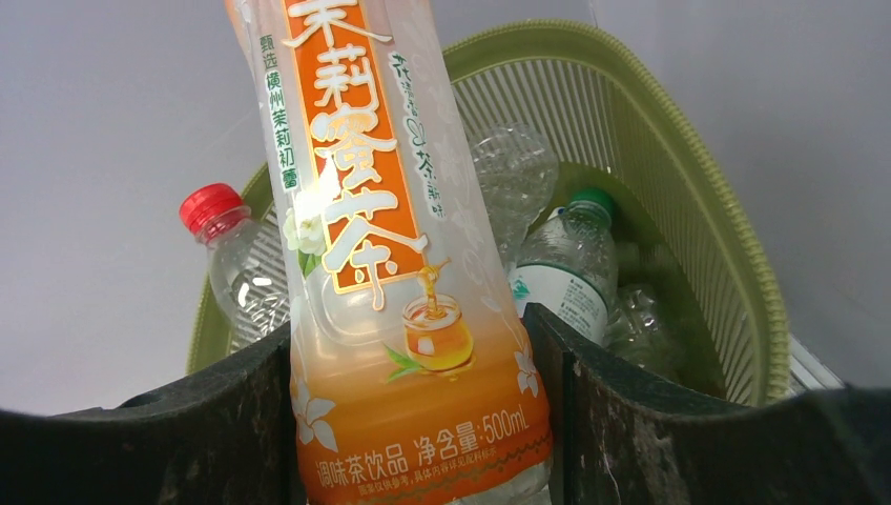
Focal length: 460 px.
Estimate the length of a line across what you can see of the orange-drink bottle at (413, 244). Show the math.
Real size ≈ 4.8 cm
Endpoints: (285, 264), (491, 232)
Size in the image = √((491 − 285)² + (264 − 232)²) = 208 px
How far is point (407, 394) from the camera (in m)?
0.09
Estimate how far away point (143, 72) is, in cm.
28.9
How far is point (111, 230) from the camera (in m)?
0.35
